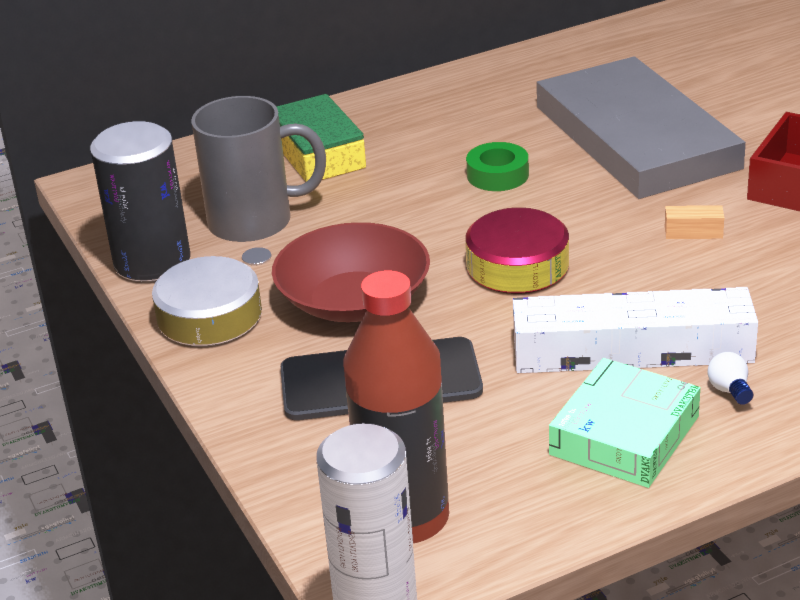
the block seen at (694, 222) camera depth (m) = 1.3
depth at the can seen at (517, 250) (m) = 1.3
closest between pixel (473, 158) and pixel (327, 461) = pixel (327, 461)
